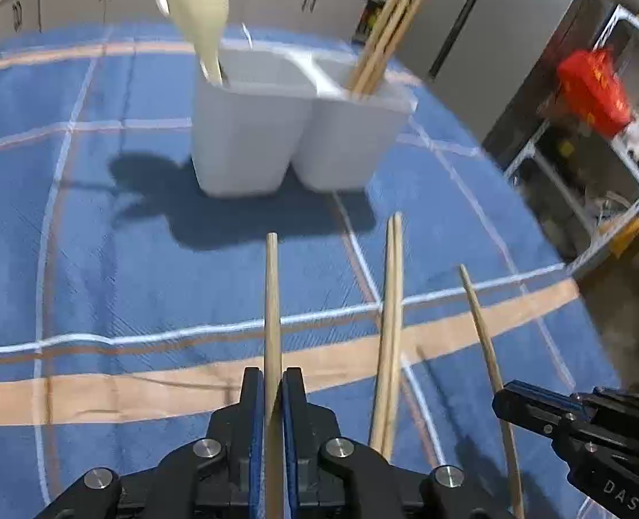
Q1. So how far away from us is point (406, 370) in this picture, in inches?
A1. 8 inches.

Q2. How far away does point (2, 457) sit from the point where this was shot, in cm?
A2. 10 centimetres.

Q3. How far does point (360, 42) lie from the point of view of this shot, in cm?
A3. 215 centimetres.

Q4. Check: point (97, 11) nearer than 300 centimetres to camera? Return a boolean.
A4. True

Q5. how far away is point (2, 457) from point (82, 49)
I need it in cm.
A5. 48 centimetres.

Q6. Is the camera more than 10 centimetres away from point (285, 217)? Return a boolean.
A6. True

